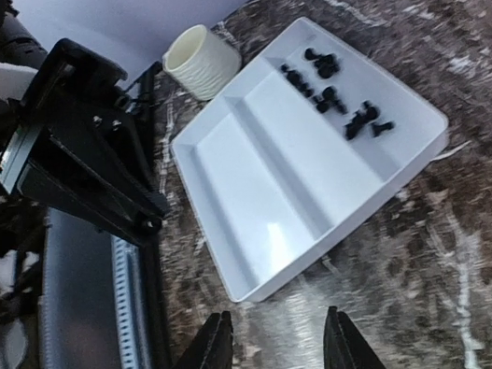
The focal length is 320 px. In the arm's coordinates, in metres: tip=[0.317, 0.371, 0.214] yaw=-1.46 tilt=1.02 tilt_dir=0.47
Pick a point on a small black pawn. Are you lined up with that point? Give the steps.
Small black pawn: pixel (377, 128)
Going straight down, the gripper lands at: (394, 314)
Gap right in the image ≈ 0.009 m, ignoring height (the point only appears left of the landing spot because of the viewpoint)
Gap up in the image ≈ 0.181 m
Image right, in the arm's axes = (cos(yaw), sin(yaw)) = (cos(-1.46), sin(-1.46)) = (0.111, -0.994)
Image up, in the arm's axes = (-sin(yaw), cos(yaw)) = (0.994, 0.111)
Move = gap right × image right + gap up × image up = 0.009 × (0.111, -0.994) + 0.181 × (0.994, 0.111) = (0.181, 0.011) m
New position = tip + move = (0.317, 0.371) + (0.181, 0.011) = (0.498, 0.382) m
Distance to move = √(0.181² + 0.011²) = 0.181 m
Lined up (within 0.02 m)? 0.181 ≥ 0.02, so no
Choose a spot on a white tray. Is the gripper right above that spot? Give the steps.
White tray: pixel (280, 187)
Going straight down, the gripper lands at: (394, 314)
Gap right in the image ≈ -0.112 m
Gap up in the image ≈ 0.148 m
Image right, in the arm's axes = (cos(yaw), sin(yaw)) = (cos(-1.46), sin(-1.46)) = (0.111, -0.994)
Image up, in the arm's axes = (-sin(yaw), cos(yaw)) = (0.994, 0.111)
Move = gap right × image right + gap up × image up = -0.112 × (0.111, -0.994) + 0.148 × (0.994, 0.111) = (0.135, 0.128) m
New position = tip + move = (0.317, 0.371) + (0.135, 0.128) = (0.452, 0.499) m
Distance to move = √(0.135² + 0.128²) = 0.186 m
Lined up (within 0.02 m)? 0.186 ≥ 0.02, so no
